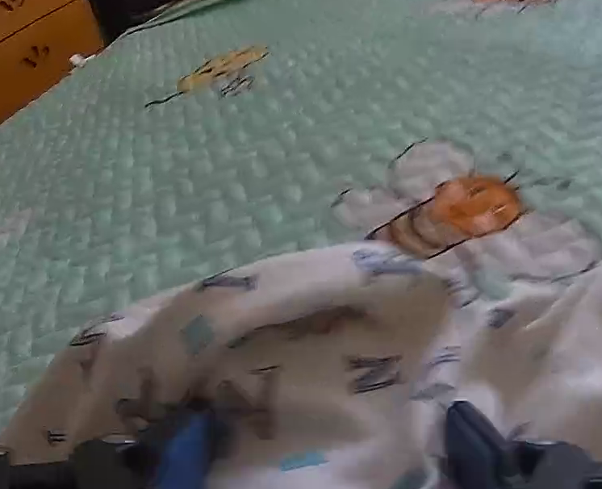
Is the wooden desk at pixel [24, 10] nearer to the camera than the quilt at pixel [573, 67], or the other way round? quilt
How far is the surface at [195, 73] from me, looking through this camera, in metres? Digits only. 0.589
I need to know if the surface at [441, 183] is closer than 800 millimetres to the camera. Yep
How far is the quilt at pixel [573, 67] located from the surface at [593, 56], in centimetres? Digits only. 2.9
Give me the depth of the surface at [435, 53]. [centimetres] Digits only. 48.3
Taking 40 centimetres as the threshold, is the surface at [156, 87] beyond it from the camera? Yep
